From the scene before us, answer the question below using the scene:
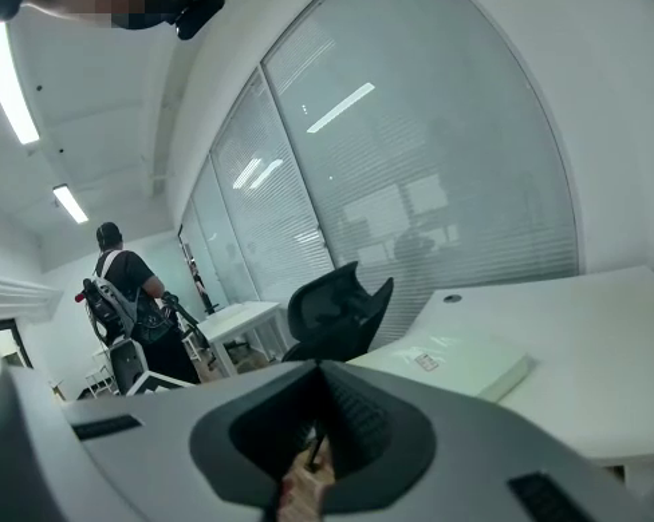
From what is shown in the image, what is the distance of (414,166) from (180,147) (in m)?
3.054

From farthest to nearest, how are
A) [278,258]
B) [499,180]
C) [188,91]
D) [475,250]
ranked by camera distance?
[188,91], [278,258], [475,250], [499,180]

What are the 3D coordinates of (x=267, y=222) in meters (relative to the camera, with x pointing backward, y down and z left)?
(-1.418, -0.279, 0.433)

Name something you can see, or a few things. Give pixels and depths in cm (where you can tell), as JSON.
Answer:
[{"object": "desk", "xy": [639, 331]}, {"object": "person", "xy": [123, 291]}, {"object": "folder", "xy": [453, 359], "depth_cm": 33.1}]

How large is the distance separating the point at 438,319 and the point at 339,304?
31.9 cm

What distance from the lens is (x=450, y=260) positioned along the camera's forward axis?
735 mm

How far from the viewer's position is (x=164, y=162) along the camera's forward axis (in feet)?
9.096

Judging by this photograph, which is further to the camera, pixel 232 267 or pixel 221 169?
pixel 232 267

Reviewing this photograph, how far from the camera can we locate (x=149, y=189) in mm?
3070

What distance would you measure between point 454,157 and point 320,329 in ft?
2.429

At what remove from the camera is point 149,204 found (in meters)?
3.288

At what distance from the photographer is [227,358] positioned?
125.0 cm

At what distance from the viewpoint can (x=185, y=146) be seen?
2.057 m

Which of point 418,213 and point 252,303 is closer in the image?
point 418,213

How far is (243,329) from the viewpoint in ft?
4.442

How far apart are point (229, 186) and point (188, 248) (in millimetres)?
2342

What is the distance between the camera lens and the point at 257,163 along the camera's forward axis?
1.296 meters

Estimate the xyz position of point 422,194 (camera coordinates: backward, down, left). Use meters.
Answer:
(-0.728, -0.258, -0.374)
